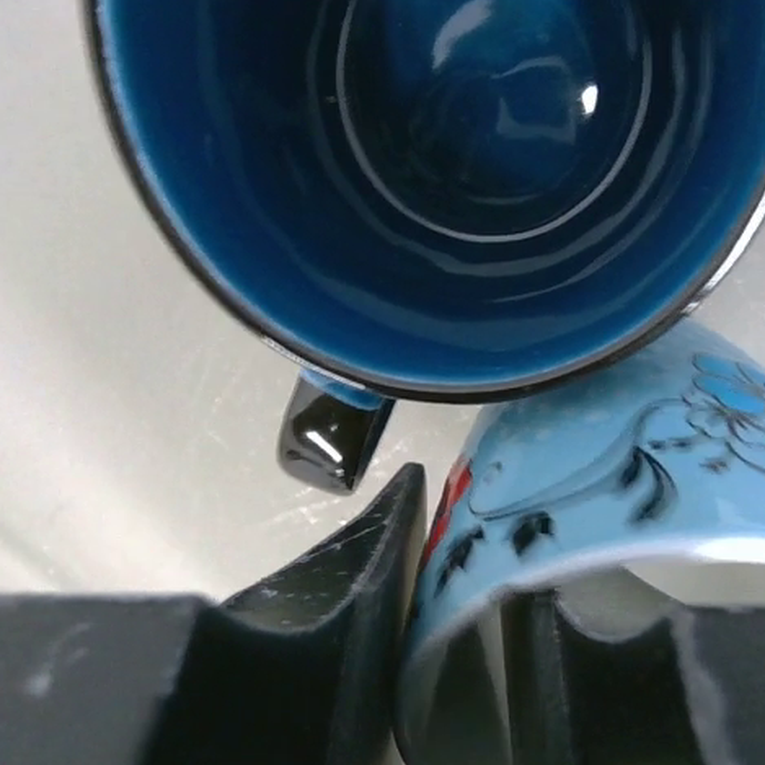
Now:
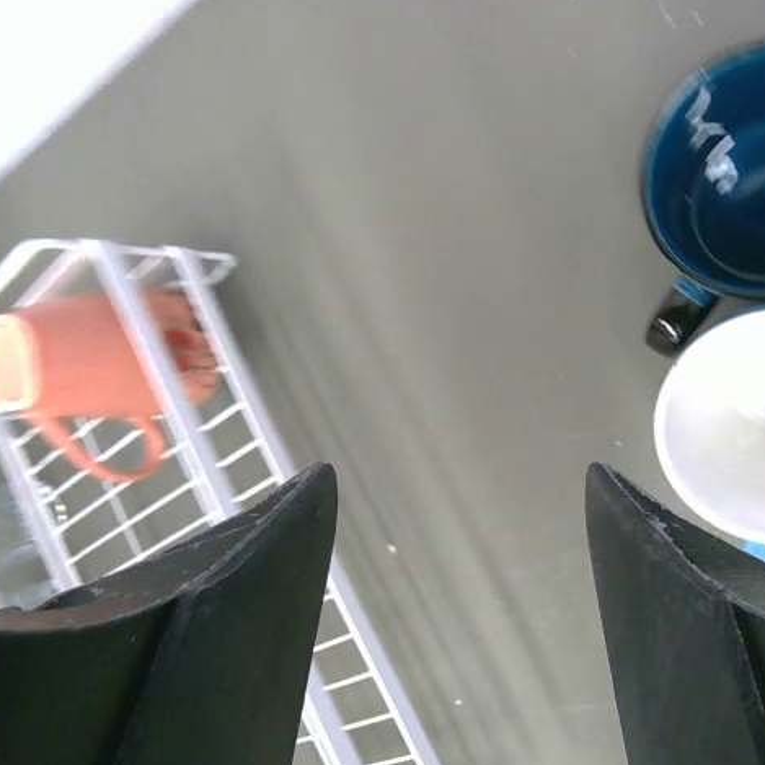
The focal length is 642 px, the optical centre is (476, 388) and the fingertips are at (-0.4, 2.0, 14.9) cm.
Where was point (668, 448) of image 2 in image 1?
out of view
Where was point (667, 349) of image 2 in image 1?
[328, 483]
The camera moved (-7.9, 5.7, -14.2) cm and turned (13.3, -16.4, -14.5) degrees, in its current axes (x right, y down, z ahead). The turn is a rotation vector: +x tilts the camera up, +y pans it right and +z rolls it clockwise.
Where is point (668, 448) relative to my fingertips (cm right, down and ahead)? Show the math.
Match in image 1: out of view, so can't triangulate
Depth ≈ 22.4 cm
Right of the camera = (x - centre x) × depth / focal length = (668 - 476) × 22.4 / 642 = 6.7 cm
Down from the camera = (y - centre y) × depth / focal length = (448 - 388) × 22.4 / 642 = 2.1 cm
Offset = (right, down, depth) - fingertips = (6.7, 2.1, 22.4) - (-0.4, 2.0, 14.9) = (7.1, 0.1, 7.5) cm
Is that point where the fingertips would close? no
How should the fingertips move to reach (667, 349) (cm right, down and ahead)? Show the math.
Match in image 1: (328, 483)
Lens distortion: small
With the camera's turn undone = (328, 483) rotated by (-13.3, 16.4, 14.5) degrees = (471, 619)
Disparity in y = 619 - 349 = 270 px
Pixels from centre = 619 - 388 = 231 px
Depth = (focal length × move down - pixels from centre × move ahead) / disparity = (642 × 5.7 - 231 × (-14.2)) / 270 = (3659.4 - (-3280.2)) / 270 = 6939.6 / 270 = 25.7 cm
Right of the camera = (x - centre x) × depth / focal length = (667 - 476) × 25.7 / 642 = 7.6 cm
Down from the camera = (y - centre y) × depth / focal length = (349 - 388) × 25.7 / 642 = -1.6 cm
Offset = (right, down, depth) - fingertips = (7.6, -1.6, 25.7) - (-0.4, 2.0, 14.9) = (8.0, -3.6, 10.8) cm
Is that point where the fingertips would close? no
